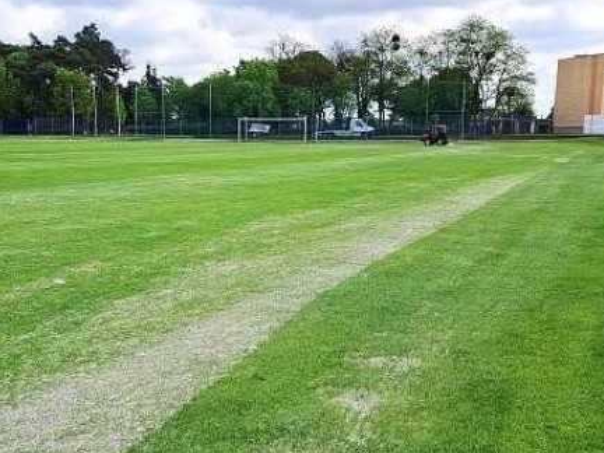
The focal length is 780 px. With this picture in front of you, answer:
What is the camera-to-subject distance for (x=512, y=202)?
15.8 meters

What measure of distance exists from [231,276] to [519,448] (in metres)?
4.48

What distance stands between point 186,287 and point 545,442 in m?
4.15

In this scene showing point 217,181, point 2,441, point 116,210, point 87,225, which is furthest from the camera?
point 217,181

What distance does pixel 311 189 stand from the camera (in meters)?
17.9

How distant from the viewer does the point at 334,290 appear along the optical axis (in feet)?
23.9

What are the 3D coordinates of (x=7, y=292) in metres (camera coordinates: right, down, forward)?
(-2.61, 0.59, 6.74)

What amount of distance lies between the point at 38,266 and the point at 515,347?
4910mm

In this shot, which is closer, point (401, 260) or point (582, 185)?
point (401, 260)

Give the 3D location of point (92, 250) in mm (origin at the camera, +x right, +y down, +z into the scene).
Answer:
(-2449, 286, 8989)

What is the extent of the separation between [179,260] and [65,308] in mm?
2377

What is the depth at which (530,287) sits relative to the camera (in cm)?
758

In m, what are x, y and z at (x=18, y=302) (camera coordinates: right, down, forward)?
(-2.39, 0.64, 6.42)

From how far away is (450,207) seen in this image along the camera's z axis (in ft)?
48.2

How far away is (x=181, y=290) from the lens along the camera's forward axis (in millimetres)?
7174

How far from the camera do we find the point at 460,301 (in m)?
6.94

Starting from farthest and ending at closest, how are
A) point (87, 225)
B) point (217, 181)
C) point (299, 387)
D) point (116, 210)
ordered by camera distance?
point (217, 181)
point (116, 210)
point (87, 225)
point (299, 387)

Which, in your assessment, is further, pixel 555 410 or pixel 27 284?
pixel 27 284

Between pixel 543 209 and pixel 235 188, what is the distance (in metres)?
6.84

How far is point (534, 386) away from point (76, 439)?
267 centimetres

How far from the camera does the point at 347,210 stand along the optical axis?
45.9 feet

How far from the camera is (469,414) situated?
4244mm

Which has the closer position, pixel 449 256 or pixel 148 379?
pixel 148 379
